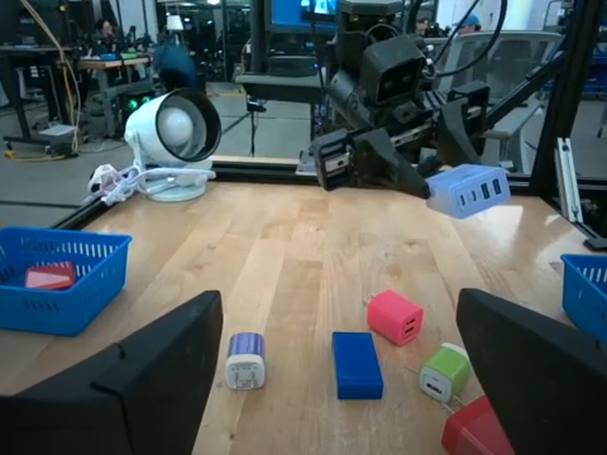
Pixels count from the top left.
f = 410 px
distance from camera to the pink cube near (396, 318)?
36.1 cm
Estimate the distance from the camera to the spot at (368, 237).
57.0 cm
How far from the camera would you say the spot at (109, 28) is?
376.4 cm
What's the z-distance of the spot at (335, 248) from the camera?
54.0 cm
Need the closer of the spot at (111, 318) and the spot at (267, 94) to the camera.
the spot at (111, 318)
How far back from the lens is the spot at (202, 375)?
9.1 cm
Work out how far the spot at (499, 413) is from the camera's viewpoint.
8.9 cm
